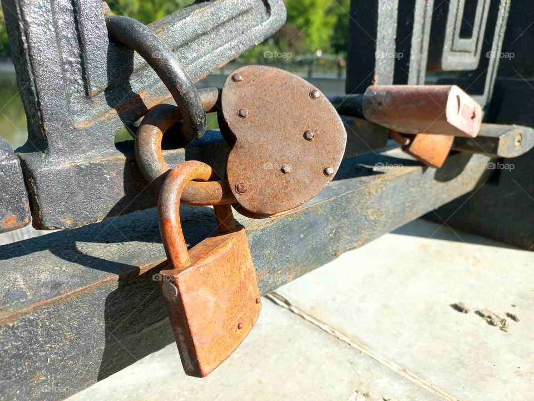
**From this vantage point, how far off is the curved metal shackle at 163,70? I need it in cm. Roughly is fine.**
25 centimetres

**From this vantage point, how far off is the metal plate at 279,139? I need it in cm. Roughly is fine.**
27 centimetres

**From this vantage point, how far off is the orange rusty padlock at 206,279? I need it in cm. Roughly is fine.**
25 centimetres

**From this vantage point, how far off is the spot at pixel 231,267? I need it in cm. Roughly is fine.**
26 centimetres

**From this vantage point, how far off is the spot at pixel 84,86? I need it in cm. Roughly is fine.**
26 centimetres

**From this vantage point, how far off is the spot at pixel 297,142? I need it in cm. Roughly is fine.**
27 centimetres

